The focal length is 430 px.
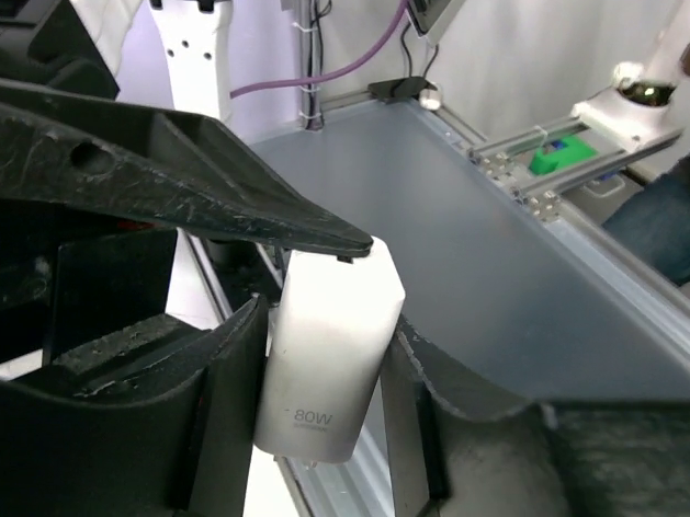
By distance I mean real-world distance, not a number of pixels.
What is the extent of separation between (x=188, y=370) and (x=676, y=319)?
2.295 feet

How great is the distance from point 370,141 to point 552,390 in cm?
53.8

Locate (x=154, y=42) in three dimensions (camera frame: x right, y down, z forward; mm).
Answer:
(-285, -323, 633)

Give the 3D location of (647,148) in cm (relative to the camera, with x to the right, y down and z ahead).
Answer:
(56.8, -20.7, 80.1)

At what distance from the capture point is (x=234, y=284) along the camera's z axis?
1.925 feet

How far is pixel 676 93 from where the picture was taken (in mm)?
855

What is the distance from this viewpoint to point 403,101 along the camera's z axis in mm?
931

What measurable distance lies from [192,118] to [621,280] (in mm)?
667

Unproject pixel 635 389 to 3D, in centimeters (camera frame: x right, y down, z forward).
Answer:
(35.4, 16.0, 51.9)

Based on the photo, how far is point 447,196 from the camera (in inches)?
29.06

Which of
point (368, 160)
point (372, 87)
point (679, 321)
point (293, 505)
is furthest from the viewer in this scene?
point (372, 87)

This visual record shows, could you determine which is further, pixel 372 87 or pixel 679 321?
pixel 372 87

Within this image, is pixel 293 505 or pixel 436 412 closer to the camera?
pixel 436 412

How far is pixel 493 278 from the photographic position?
0.62m

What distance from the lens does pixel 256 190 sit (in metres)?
0.14

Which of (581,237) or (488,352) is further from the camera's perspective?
(581,237)

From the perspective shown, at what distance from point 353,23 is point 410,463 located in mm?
943

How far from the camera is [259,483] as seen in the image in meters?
0.44

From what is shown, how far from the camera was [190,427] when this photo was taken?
0.236 ft

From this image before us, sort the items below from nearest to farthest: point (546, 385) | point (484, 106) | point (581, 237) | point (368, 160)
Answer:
point (546, 385) → point (581, 237) → point (368, 160) → point (484, 106)

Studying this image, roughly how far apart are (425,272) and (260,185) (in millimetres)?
508

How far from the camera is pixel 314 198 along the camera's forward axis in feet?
2.36
